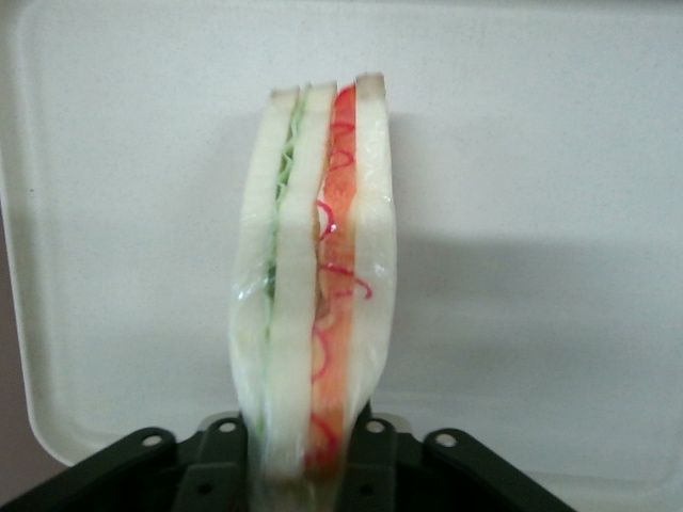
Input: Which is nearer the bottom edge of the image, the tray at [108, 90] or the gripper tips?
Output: the gripper tips
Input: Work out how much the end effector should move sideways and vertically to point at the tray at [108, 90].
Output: 0.104 m left and 0.129 m up
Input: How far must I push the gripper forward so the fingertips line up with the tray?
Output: 0.063 m
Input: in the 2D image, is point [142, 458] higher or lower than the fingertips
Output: lower
